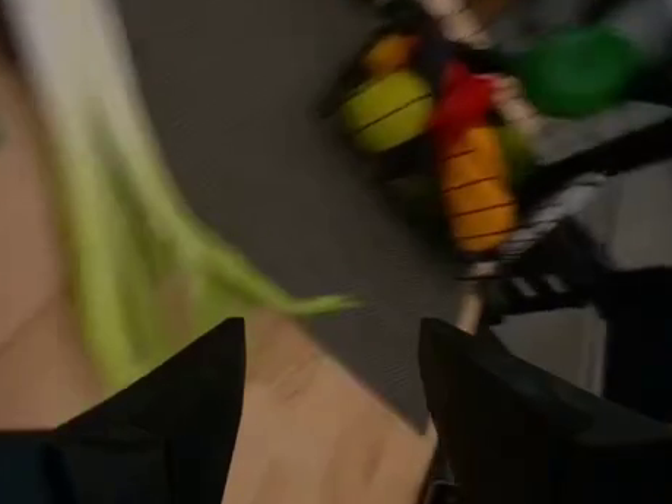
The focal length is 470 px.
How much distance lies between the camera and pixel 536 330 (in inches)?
91.17

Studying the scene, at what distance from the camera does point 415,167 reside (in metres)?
0.47

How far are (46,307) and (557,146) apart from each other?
24.32 inches

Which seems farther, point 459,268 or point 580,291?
point 580,291

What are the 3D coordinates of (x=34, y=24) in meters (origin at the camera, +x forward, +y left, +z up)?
(0.256, 0.173, 0.131)

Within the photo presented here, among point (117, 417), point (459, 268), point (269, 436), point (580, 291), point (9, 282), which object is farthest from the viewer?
point (580, 291)

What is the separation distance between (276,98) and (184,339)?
228 mm

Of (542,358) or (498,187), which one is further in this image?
(542,358)

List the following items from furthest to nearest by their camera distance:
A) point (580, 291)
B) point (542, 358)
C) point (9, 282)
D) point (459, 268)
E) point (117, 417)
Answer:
point (542, 358) > point (580, 291) > point (459, 268) > point (9, 282) > point (117, 417)

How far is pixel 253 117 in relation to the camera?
15.53 inches

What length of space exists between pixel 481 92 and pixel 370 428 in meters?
0.33

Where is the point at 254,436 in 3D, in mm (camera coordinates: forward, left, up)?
(327, 57, -130)

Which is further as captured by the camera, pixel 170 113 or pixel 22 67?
pixel 170 113

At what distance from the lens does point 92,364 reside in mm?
267

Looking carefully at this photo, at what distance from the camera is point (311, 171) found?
16.70 inches

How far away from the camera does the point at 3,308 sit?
24.3 centimetres

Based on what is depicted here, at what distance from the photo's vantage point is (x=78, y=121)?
265 millimetres

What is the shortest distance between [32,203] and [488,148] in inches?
14.91

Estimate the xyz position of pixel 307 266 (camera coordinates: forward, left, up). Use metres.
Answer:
(0.394, 0.024, -0.012)

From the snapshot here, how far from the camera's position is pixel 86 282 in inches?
10.08

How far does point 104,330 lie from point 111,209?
0.07 metres

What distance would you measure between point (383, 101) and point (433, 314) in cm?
21.5

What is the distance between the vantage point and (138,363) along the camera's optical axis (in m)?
0.26
